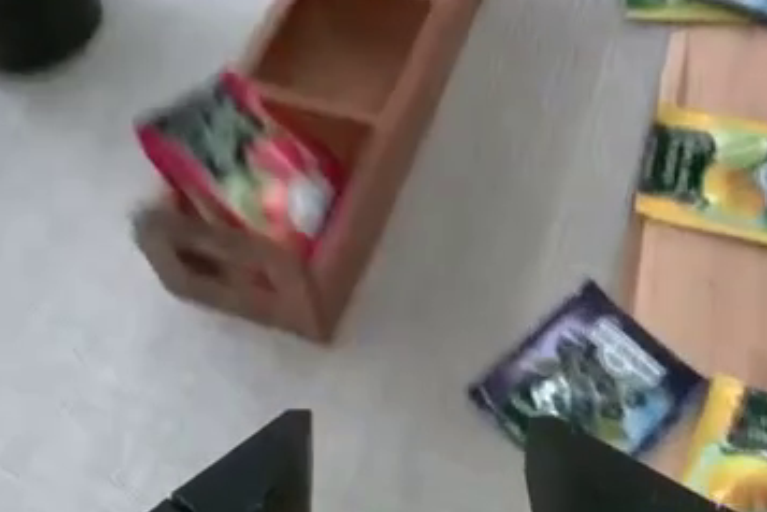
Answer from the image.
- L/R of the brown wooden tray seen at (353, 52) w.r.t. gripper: left
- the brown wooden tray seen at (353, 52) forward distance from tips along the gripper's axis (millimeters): 284
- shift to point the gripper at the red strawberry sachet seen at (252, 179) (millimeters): left by 57 / up by 17
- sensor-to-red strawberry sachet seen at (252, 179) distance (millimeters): 272
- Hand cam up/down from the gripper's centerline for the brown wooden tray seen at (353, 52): up
